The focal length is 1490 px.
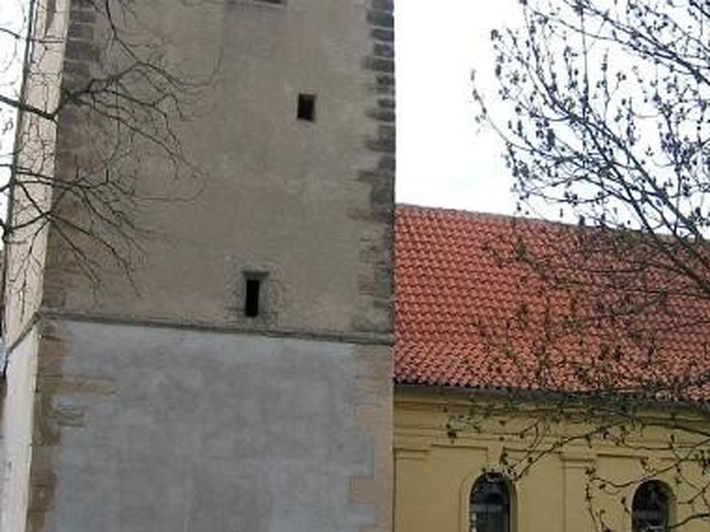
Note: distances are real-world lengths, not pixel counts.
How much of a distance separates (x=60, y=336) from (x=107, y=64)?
304 cm

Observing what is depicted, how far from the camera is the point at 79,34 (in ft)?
52.7

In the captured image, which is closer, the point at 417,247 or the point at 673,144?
the point at 673,144

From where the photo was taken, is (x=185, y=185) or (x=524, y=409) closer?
(x=185, y=185)

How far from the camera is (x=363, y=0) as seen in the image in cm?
1726

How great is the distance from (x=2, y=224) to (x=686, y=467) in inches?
522

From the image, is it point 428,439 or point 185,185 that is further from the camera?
point 428,439

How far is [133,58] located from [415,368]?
639 cm

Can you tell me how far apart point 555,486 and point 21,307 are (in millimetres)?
7880

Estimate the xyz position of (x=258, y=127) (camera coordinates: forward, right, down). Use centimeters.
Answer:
(1660, -107, -154)

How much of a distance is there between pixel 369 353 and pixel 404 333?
471cm

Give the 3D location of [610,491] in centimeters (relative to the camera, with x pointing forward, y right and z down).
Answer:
(2067, 354, 313)

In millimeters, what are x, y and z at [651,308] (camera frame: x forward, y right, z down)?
(13626, 2719, 394)

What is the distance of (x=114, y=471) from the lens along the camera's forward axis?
50.5 feet

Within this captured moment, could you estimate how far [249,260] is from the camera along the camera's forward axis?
16330 millimetres

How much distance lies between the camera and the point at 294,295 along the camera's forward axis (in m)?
16.4

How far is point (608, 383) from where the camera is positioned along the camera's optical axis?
12826 mm

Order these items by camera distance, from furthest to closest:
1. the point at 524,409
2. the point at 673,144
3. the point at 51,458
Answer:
the point at 524,409 → the point at 51,458 → the point at 673,144

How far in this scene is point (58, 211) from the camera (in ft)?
51.6

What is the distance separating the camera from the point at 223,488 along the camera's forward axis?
617 inches

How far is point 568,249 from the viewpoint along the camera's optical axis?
1317 cm

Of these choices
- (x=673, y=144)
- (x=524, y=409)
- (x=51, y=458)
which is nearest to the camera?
(x=673, y=144)

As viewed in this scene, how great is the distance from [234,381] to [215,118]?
2921mm
